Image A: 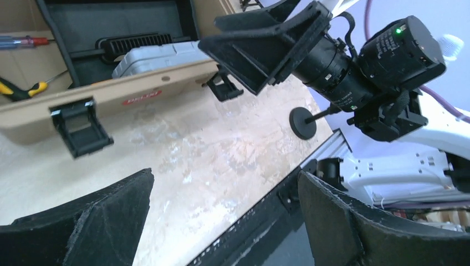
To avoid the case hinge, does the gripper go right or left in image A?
Right.
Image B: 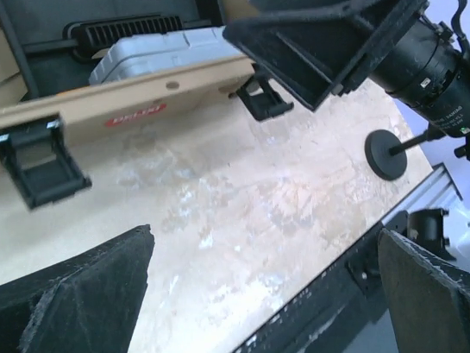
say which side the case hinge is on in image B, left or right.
Left.
